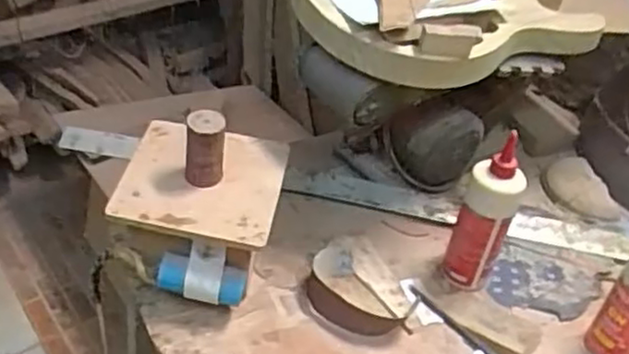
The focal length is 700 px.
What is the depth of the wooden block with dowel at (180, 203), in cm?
89.8
